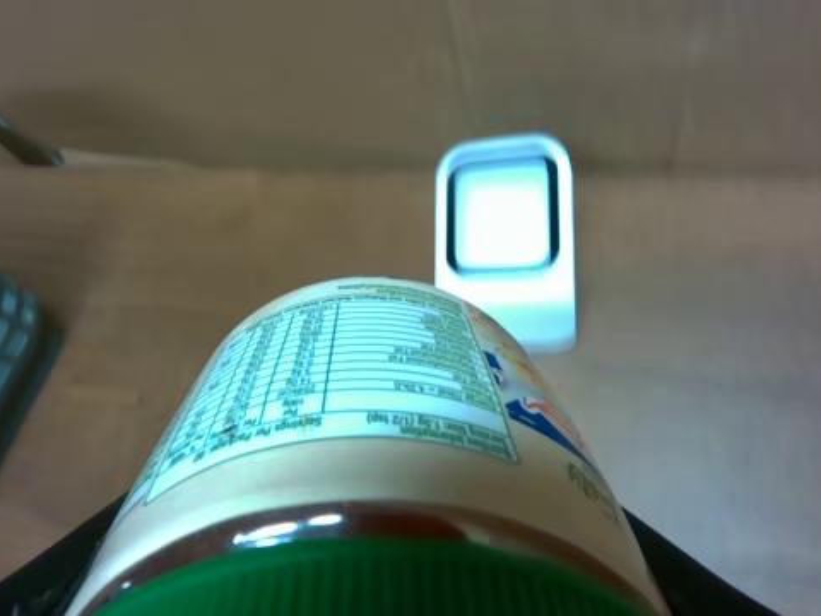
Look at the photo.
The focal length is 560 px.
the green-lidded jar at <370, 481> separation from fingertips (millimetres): 40
